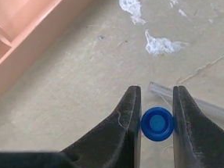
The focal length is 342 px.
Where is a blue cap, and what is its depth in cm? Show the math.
Location: (157, 124)
Opposite edges: (157, 107), (157, 141)
Apparent span = 141 - 107 = 34 px
Real span ≈ 1.2 cm
Distance from the camera = focal length × real span / apparent span = 342 × 1.2 / 34 = 12.1 cm
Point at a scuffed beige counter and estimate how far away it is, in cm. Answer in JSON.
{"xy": [199, 6], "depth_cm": 24.0}
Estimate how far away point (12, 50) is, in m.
0.190
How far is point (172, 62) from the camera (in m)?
0.234
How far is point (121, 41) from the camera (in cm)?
23.5
